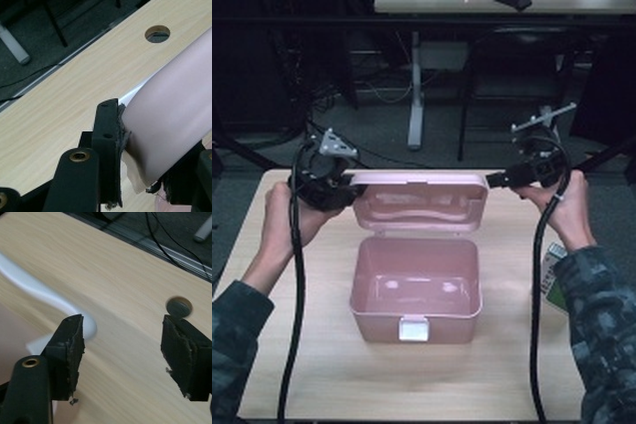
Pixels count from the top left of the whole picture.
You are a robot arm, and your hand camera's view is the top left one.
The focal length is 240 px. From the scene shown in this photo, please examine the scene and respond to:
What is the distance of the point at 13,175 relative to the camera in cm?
38.8

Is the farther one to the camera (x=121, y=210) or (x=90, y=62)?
(x=90, y=62)

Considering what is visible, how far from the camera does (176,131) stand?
78 millimetres

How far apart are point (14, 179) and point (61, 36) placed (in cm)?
111.1

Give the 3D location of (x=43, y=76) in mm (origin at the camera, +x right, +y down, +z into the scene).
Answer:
(-341, -161, 1336)

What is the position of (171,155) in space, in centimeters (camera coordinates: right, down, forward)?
(2.2, 1.6, 7.8)

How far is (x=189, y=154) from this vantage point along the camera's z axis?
0.269 ft

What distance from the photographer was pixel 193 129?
77 mm

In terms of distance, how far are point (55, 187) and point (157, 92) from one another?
46 millimetres

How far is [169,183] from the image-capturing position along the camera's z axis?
0.274 ft

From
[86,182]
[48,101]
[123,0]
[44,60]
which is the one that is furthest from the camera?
[123,0]

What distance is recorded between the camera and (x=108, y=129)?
8.6 cm

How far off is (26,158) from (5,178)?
44 millimetres

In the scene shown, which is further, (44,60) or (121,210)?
(44,60)

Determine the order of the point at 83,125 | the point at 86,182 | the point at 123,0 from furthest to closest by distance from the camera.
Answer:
the point at 123,0
the point at 83,125
the point at 86,182

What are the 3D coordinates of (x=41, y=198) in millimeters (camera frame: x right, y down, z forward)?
(-18, 26, 68)

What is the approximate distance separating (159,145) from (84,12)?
5.276 ft

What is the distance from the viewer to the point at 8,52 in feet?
4.955

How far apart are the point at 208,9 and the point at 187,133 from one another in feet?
1.579

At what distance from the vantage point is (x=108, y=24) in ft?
4.775

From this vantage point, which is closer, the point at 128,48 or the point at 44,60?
the point at 128,48

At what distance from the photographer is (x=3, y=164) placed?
401 millimetres

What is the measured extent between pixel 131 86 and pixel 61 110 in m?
0.132
